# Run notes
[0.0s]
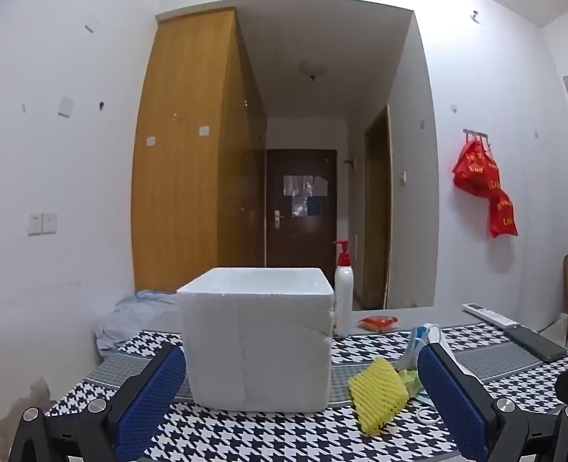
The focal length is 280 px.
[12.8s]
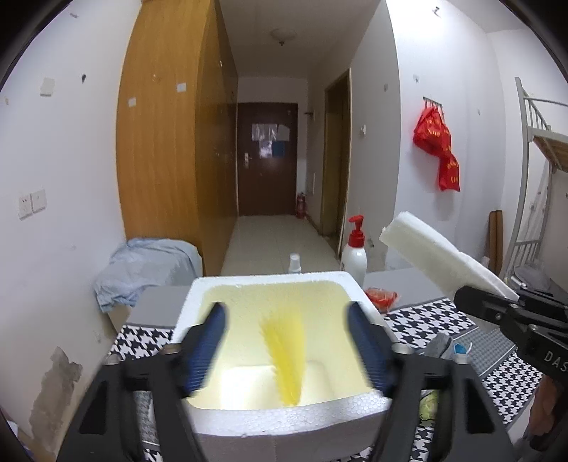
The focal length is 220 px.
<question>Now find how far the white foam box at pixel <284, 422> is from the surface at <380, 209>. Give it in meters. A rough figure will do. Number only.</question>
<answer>1.6</answer>
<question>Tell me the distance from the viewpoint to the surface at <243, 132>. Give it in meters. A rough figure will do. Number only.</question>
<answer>3.3</answer>
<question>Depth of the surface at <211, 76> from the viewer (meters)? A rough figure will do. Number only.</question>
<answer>1.3</answer>
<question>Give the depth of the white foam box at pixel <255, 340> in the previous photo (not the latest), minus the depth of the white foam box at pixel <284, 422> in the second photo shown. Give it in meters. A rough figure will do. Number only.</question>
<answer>0.2</answer>
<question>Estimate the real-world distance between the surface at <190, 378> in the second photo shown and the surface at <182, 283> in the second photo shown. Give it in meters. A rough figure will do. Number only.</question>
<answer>1.2</answer>
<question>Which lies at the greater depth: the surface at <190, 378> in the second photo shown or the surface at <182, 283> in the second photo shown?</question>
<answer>surface at <182, 283> in the second photo shown</answer>
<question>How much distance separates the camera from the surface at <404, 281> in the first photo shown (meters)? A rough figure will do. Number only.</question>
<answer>1.9</answer>
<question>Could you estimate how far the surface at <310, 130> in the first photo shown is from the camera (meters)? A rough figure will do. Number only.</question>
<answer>4.1</answer>
